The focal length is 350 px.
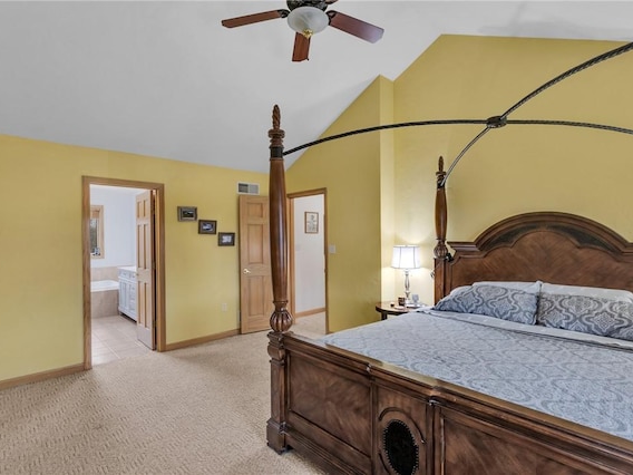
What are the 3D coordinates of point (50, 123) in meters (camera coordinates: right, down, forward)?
(-2.57, -1.11, 3.41)

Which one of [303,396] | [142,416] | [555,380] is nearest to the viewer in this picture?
[555,380]

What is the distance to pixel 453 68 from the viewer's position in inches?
149

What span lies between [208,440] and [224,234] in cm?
297

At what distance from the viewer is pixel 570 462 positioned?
3.55 feet

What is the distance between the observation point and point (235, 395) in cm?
315

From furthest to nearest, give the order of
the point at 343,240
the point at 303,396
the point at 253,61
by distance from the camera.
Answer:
the point at 343,240, the point at 253,61, the point at 303,396

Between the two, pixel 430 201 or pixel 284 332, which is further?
pixel 430 201

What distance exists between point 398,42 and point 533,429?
3.80 metres

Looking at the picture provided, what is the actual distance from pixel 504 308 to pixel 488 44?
2677 millimetres

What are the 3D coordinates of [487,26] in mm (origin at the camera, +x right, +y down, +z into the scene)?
(1662, -2048, 3349)

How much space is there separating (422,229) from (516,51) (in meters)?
1.94

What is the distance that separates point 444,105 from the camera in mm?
3873

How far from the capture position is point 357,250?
440 centimetres

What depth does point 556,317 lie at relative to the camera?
240cm

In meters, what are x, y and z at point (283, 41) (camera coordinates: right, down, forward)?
(-0.31, -1.88, 3.35)

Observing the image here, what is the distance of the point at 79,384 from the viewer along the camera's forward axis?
11.3 feet

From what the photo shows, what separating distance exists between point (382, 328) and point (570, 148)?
7.45 feet

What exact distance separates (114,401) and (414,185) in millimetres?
3707

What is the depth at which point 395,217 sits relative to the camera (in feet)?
14.0

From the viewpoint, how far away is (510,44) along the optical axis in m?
3.35

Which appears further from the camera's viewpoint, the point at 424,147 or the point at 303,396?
the point at 424,147

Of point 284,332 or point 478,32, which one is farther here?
point 478,32
